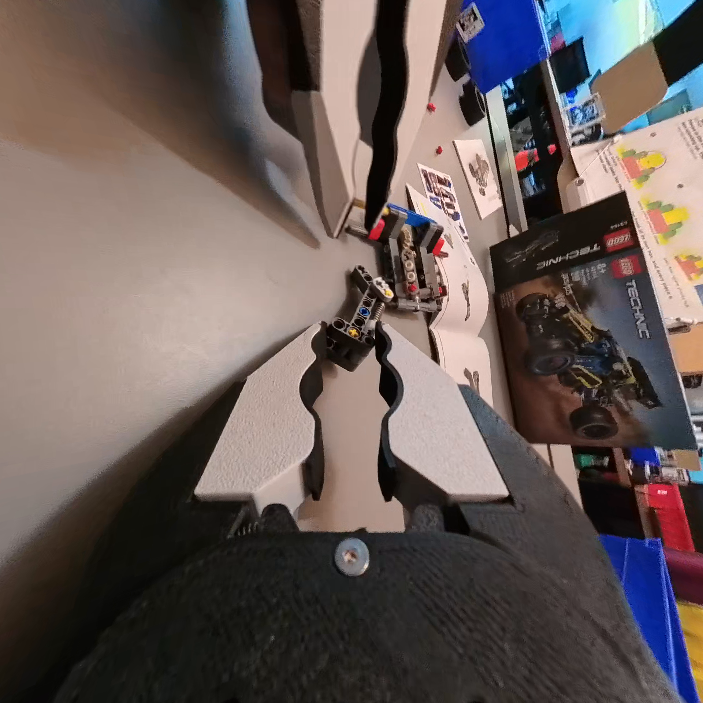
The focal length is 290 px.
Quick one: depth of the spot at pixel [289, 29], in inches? 3.9 in or so.
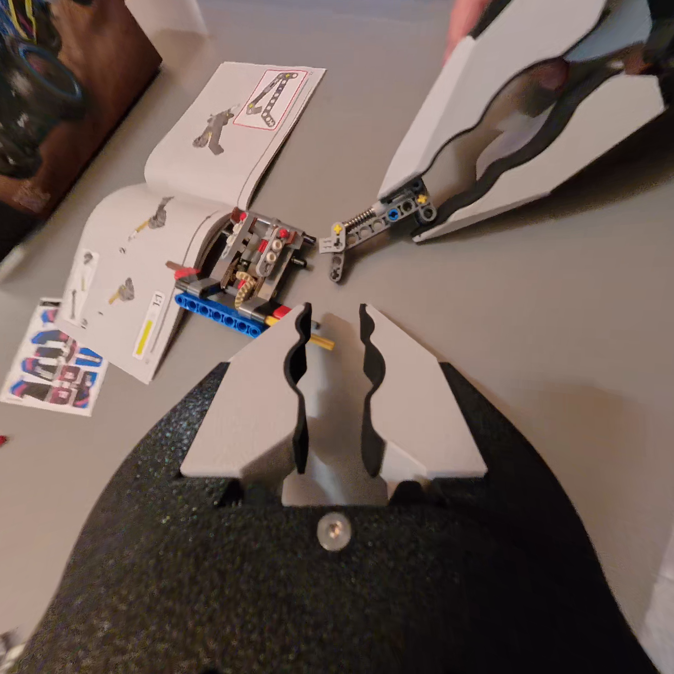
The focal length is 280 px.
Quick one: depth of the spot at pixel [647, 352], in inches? 5.0 in or so.
